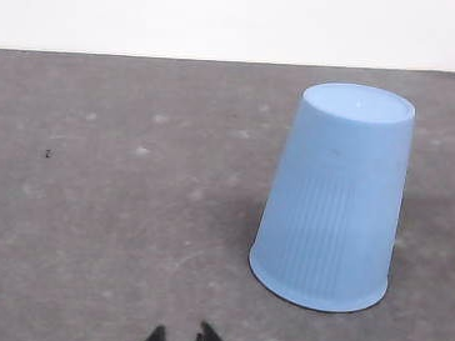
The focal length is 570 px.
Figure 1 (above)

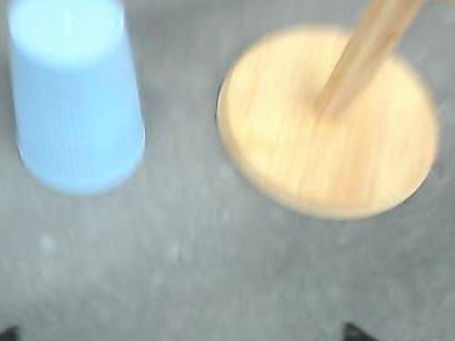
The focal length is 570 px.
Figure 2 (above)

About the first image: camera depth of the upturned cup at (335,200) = 30.5 cm
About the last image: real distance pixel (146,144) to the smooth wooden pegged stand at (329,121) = 12.6 cm
